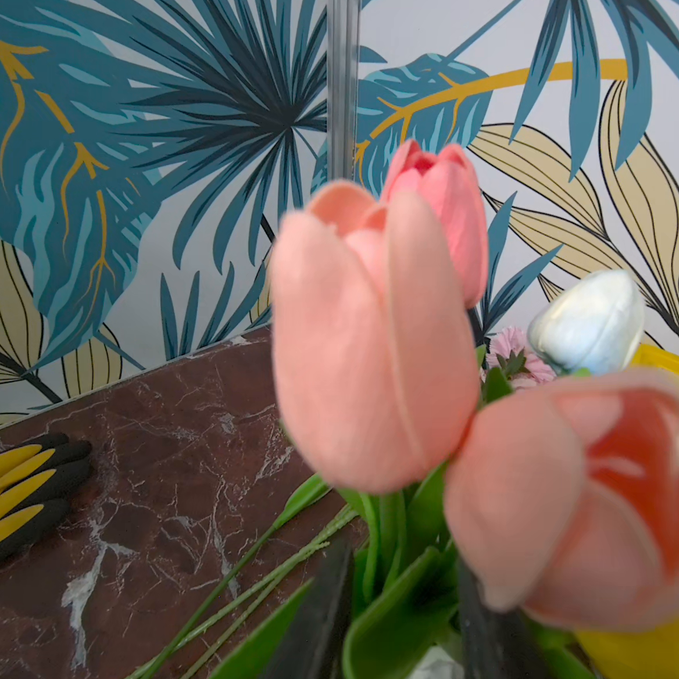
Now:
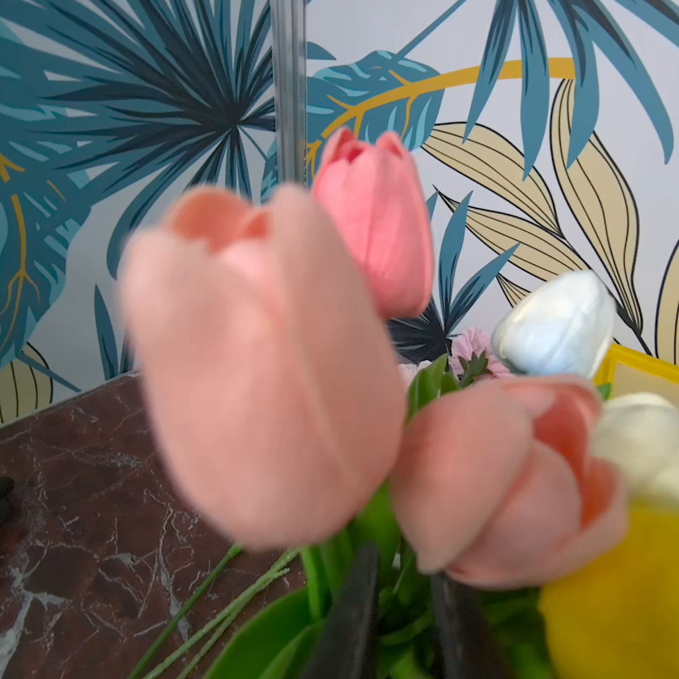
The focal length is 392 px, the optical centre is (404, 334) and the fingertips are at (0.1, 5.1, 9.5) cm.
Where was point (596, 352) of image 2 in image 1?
[629, 346]
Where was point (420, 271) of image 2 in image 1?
[477, 272]
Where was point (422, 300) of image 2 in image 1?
[475, 299]
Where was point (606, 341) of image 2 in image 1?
[638, 336]
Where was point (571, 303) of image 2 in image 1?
[607, 301]
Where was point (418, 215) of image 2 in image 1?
[479, 219]
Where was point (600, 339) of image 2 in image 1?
[633, 334]
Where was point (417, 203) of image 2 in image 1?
[478, 208]
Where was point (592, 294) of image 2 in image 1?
[626, 292]
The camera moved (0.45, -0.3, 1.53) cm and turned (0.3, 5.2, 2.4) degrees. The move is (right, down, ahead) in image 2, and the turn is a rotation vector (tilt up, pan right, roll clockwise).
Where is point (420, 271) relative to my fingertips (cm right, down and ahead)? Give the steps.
Match in image 1: (477, 272)
Lens distortion: small, but non-square pixels can throw off triangulation
Depth ≈ 10.1 cm
Right of the camera = (x − centre x) × depth ÷ focal length = (420 − 404) × 10.1 ÷ 392 = 0.4 cm
Down from the camera = (y − centre y) × depth ÷ focal length = (271 − 334) × 10.1 ÷ 392 = -1.6 cm
From the fingertips = (right, down, depth) − fingertips = (0.4, -1.6, 10.1) − (0.1, 5.1, 9.5) = (0.3, -6.7, 0.6) cm
Between the fingers? no
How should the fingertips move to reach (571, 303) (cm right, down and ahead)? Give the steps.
Match in image 1: (607, 301)
Lens distortion: small
Without the rotation = (607, 301) rotated by (-0.3, -5.2, -2.4) degrees = (562, 297)
Shift in x = 562 − 571 = -9 px, too small to triangulate
Depth ≈ 12.6 cm
Right of the camera = (x − centre x) × depth ÷ focal length = (571 − 404) × 12.6 ÷ 392 = 5.4 cm
Down from the camera = (y − centre y) × depth ÷ focal length = (303 − 334) × 12.6 ÷ 392 = -1.0 cm
From the fingertips = (right, down, depth) − fingertips = (5.4, -1.0, 12.6) − (0.1, 5.1, 9.5) = (5.3, -6.1, 3.1) cm
Between the fingers? no
